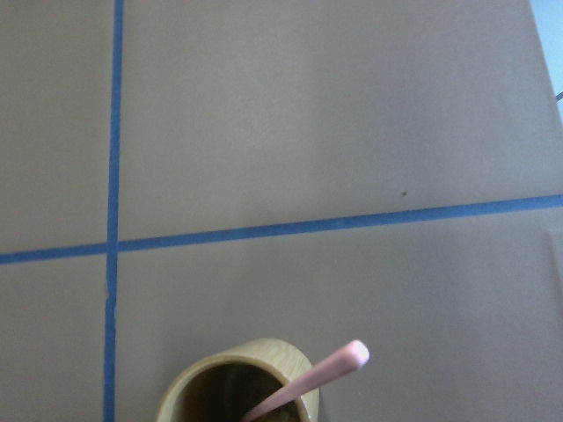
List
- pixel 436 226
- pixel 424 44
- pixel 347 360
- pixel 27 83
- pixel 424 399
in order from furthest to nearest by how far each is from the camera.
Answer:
pixel 27 83 > pixel 424 44 > pixel 436 226 > pixel 424 399 > pixel 347 360

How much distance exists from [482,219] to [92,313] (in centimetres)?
34.5

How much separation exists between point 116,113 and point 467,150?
13.01 inches

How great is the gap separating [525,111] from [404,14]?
14.5 centimetres

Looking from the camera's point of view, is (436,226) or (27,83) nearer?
(436,226)

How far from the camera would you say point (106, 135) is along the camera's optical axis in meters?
0.39

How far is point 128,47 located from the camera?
0.41 metres

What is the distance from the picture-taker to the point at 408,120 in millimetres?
369

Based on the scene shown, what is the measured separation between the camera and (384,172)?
36.0cm

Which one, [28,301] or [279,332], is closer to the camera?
[279,332]

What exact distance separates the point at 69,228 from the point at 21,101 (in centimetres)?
14.8

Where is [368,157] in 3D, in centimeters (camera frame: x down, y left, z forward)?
(-4.7, -7.7, 36.5)

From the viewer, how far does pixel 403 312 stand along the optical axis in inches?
13.11

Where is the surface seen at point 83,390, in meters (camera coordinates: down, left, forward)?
(0.152, 0.168, 0.341)

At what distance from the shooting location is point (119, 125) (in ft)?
1.29

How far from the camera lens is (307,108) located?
38.1cm

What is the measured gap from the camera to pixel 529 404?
1.017 feet

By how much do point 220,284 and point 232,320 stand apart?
32 mm

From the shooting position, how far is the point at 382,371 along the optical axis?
324 mm

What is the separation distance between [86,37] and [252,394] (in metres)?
0.39

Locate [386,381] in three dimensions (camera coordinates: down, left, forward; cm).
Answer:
(13.7, -8.2, 32.2)

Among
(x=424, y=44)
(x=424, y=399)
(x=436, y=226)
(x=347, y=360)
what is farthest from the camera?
(x=424, y=44)

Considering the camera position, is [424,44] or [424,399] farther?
[424,44]
